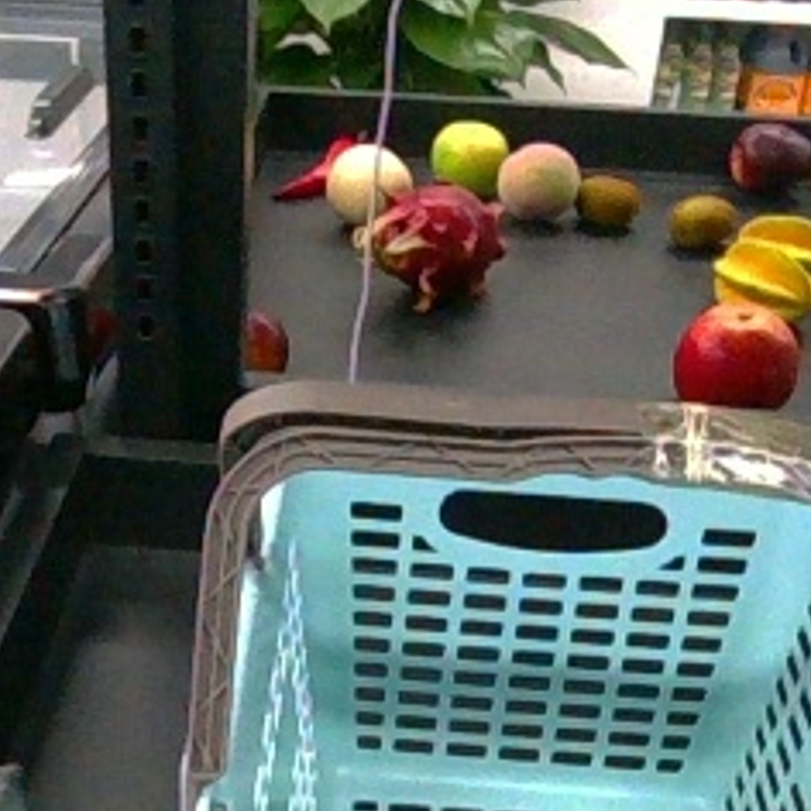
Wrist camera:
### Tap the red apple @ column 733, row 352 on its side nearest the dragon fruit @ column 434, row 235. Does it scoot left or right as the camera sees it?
Right

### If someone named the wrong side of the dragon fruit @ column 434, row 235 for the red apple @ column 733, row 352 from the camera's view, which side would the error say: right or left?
Left

